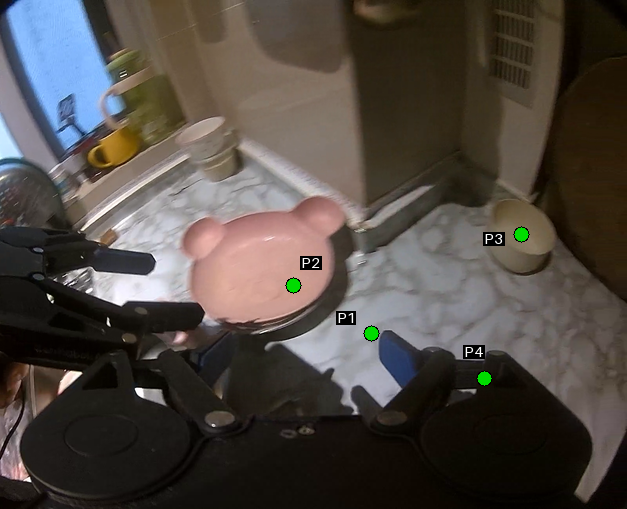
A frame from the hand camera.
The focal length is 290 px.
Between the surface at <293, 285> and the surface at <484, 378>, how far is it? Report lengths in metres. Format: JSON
{"value_m": 0.312}

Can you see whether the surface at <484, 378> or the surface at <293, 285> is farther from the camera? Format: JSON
{"value": "surface at <293, 285>"}

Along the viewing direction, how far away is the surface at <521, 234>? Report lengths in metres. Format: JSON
{"value_m": 0.381}

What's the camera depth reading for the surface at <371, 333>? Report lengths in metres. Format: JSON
{"value_m": 0.342}

